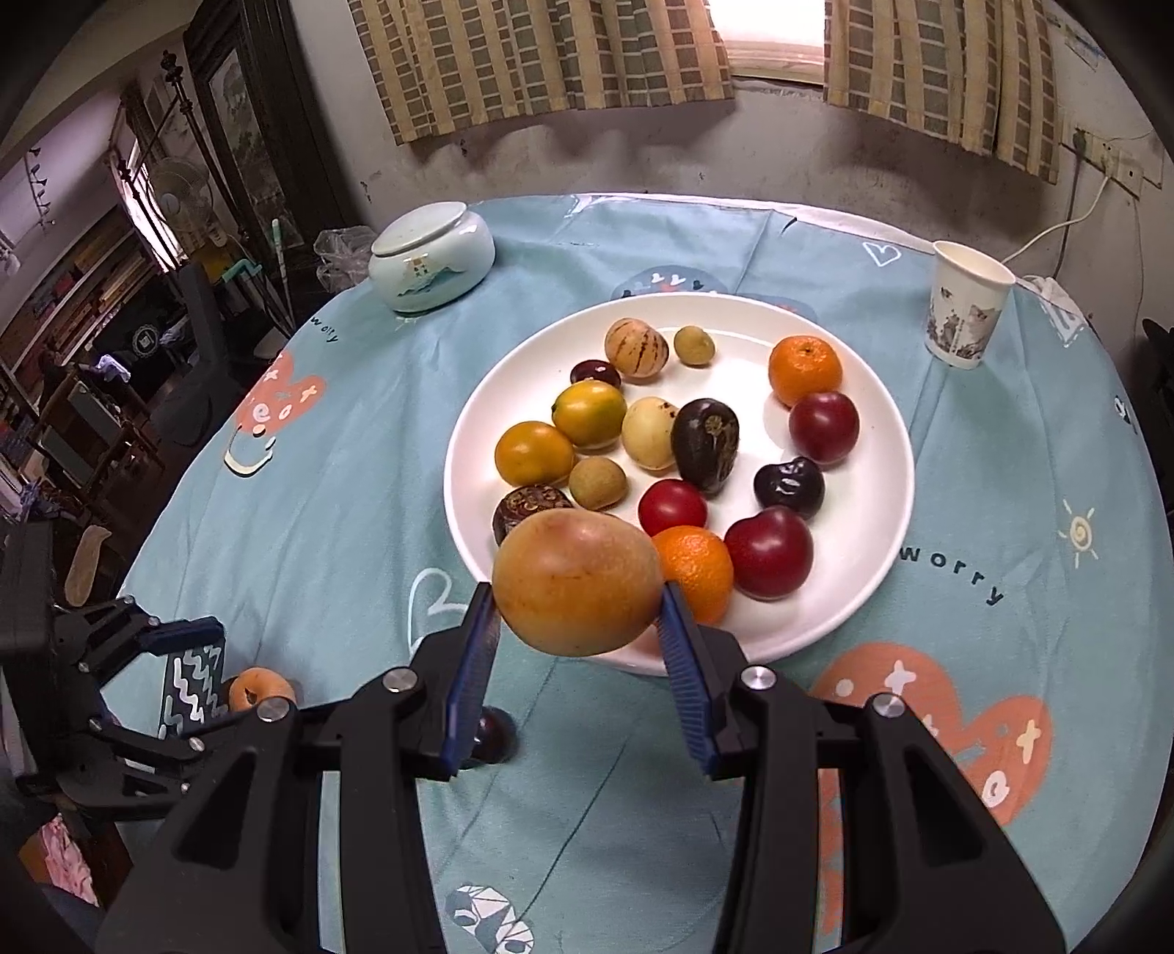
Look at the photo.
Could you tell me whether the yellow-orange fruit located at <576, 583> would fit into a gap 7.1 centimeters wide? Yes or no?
yes
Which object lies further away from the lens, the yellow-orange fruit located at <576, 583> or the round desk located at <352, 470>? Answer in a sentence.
Measured from the camera, the farther of the yellow-orange fruit located at <576, 583> and the round desk located at <352, 470> is the round desk.
